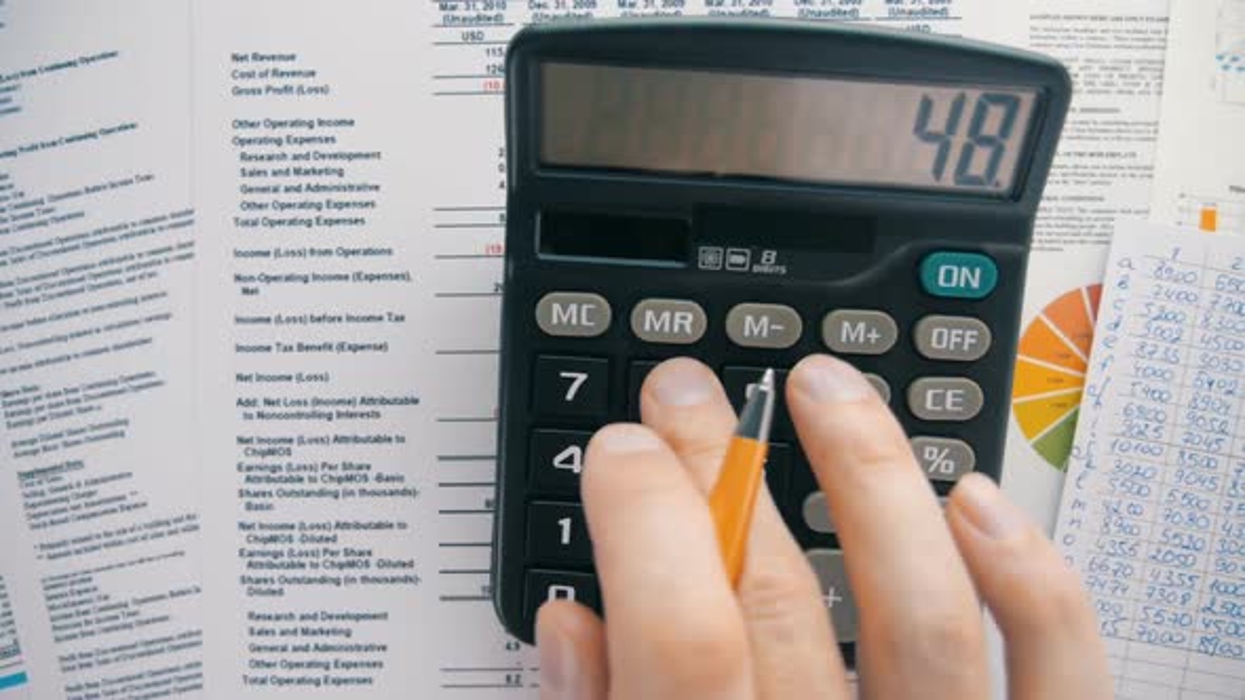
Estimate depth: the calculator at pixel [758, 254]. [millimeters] Its depth is about 320 millimeters.
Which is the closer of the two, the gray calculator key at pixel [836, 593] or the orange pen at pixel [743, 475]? The orange pen is nearer the lens.
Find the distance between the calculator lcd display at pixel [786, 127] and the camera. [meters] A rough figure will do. 0.31 meters from the camera.
